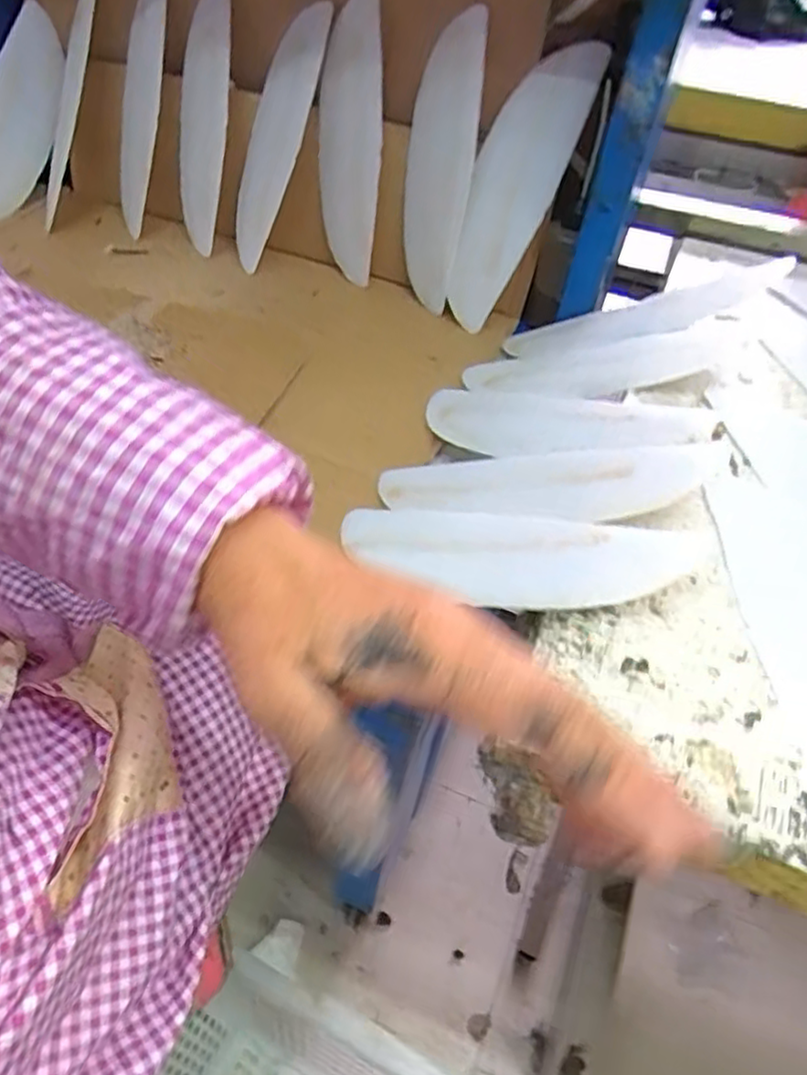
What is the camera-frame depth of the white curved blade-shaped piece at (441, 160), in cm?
67.7
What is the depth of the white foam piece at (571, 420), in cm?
48.7
